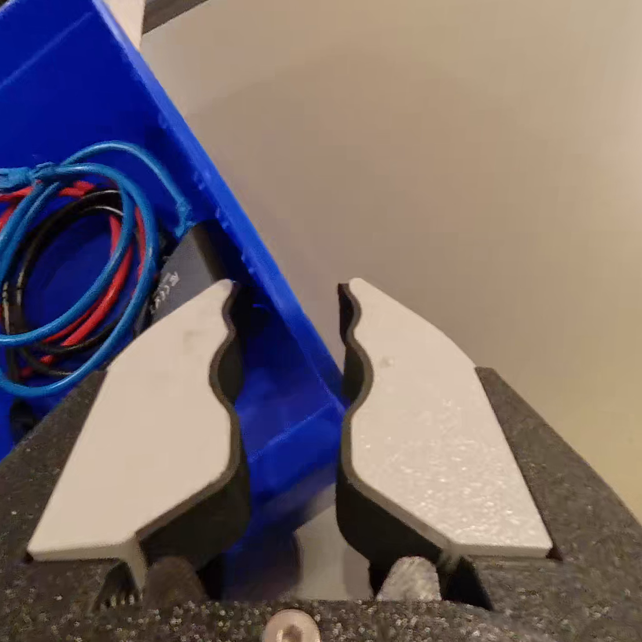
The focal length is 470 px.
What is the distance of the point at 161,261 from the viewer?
216mm

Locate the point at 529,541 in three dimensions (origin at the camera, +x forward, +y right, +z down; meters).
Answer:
(0.065, 0.028, 0.030)

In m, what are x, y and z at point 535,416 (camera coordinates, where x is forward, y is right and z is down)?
(0.085, 0.037, 0.017)

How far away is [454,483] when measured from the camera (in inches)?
2.83

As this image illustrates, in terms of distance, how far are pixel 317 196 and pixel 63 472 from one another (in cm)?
20.6

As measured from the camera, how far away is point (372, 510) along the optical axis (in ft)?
0.229

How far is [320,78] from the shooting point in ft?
0.955

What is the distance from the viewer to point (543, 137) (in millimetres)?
219

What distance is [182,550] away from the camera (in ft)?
0.219

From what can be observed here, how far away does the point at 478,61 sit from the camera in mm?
252

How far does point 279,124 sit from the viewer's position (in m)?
0.286

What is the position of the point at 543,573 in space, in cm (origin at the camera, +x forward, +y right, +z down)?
(6.1, 2.8, 3.2)

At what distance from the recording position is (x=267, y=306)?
0.203 meters
